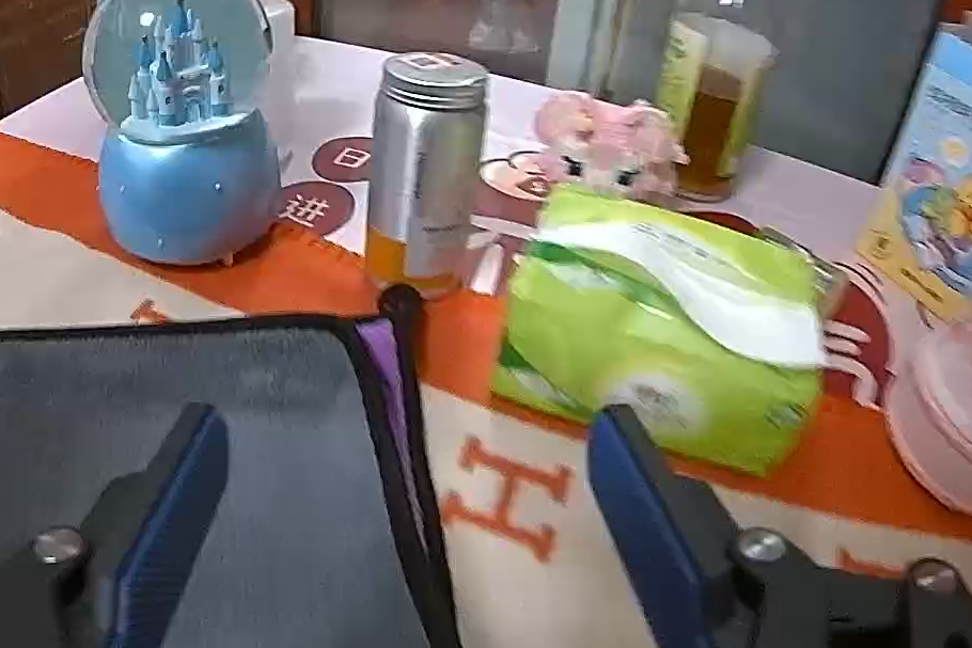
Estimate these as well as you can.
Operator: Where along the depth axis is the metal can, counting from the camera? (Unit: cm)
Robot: 28.0 cm from the camera.
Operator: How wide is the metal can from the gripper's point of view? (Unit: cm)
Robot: Best guess: 5.1 cm.
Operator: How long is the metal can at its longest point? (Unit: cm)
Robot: Somewhere around 11.2 cm.
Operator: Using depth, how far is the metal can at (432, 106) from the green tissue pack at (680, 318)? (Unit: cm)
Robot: Best guess: 13.7 cm.
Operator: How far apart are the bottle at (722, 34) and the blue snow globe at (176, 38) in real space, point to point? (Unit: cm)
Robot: Roughly 32.3 cm in a straight line.
